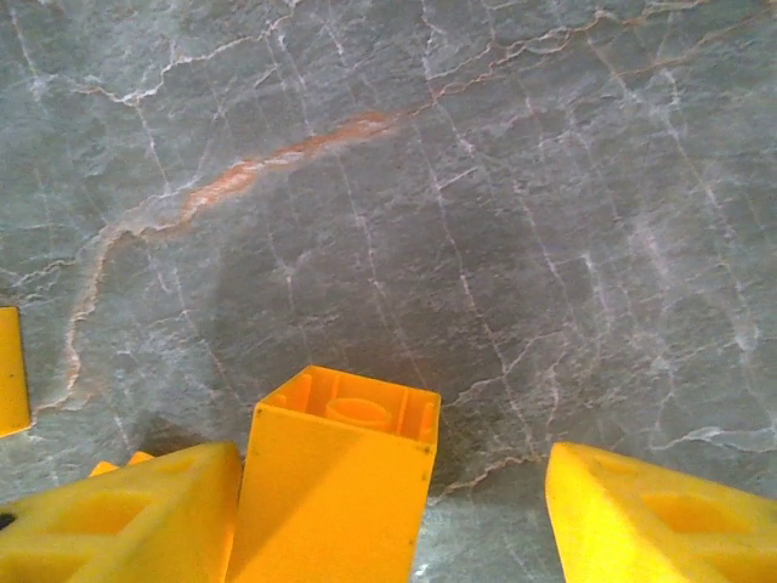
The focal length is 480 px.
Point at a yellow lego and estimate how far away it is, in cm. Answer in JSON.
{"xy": [344, 443], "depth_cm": 8.0}
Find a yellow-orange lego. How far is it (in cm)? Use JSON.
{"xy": [15, 406], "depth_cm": 12.0}
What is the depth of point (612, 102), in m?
0.099
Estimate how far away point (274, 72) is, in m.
0.109
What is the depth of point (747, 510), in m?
0.065
